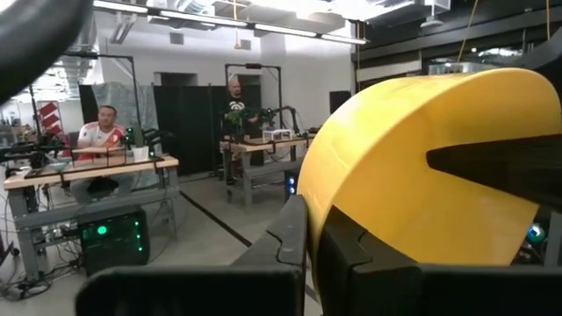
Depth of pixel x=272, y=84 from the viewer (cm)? 421.0 centimetres
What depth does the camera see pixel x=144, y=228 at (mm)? 2088 millimetres
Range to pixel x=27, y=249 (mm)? 2017 millimetres
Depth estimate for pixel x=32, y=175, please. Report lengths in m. 1.827 metres
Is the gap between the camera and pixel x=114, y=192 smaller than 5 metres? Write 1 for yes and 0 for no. 1
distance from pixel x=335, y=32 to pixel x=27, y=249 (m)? 4.883 metres
